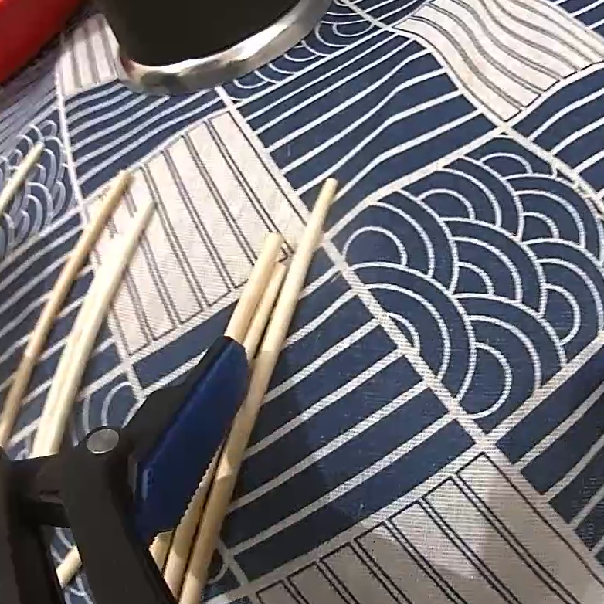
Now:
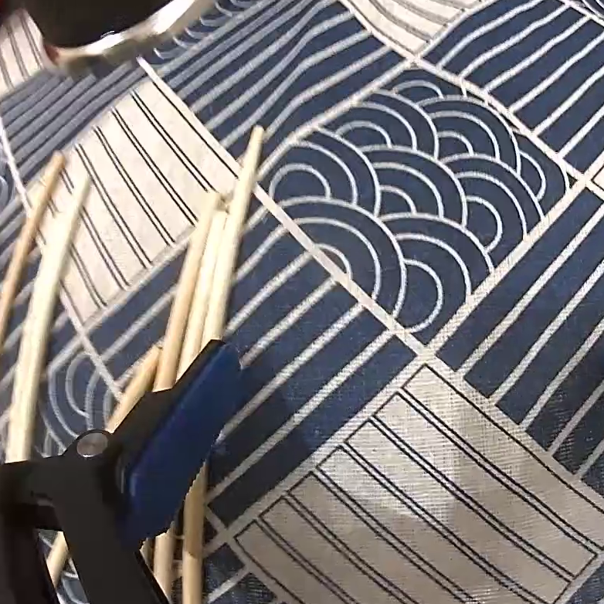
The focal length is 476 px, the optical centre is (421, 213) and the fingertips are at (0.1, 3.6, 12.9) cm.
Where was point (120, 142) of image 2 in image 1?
[189, 171]
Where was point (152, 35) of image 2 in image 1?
[234, 62]
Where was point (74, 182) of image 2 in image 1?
[137, 205]
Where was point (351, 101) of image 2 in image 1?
[436, 165]
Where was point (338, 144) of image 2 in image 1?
[419, 210]
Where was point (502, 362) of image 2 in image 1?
[562, 460]
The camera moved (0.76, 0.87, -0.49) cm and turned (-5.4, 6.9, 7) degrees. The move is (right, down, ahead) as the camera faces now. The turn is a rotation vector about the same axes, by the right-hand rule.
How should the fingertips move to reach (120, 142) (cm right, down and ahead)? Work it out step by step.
In image 1: (189, 171)
Lens distortion: too large to triangulate
Depth ~ 15.1 cm
Right of the camera ~ -11.3 cm
Down from the camera ~ -2.6 cm
Offset = (right, down, depth) - fingertips = (-11.3, -2.6, 15.1) - (0.1, 3.6, 12.9) = (-11.4, -6.2, 2.2) cm
Between the fingers? no
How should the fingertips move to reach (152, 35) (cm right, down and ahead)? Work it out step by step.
In image 1: (234, 62)
Lens distortion: too large to triangulate
Depth ~ 17.2 cm
Right of the camera ~ -11.7 cm
Down from the camera ~ -7.7 cm
Offset = (right, down, depth) - fingertips = (-11.7, -7.7, 17.2) - (0.1, 3.6, 12.9) = (-11.8, -11.3, 4.3) cm
Between the fingers? no
